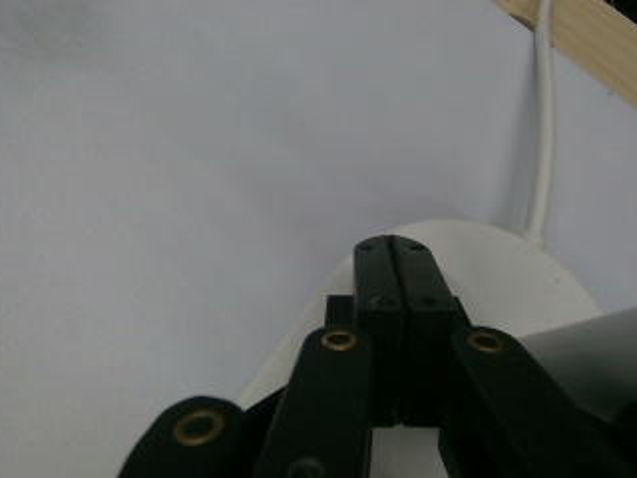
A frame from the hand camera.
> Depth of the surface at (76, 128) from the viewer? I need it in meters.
0.159 m, roughly.
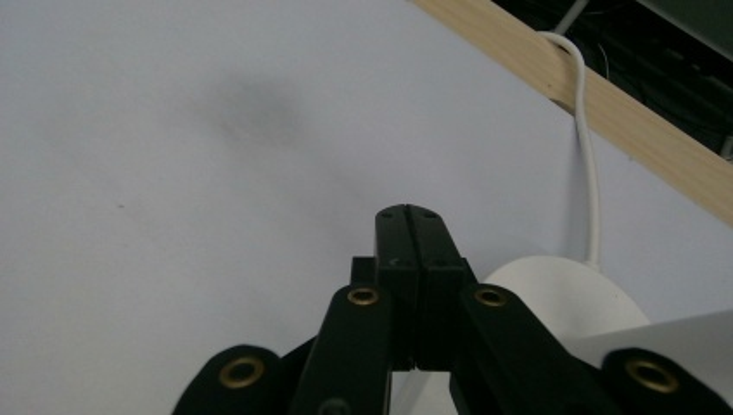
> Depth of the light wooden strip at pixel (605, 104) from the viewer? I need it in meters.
0.293 m, roughly.
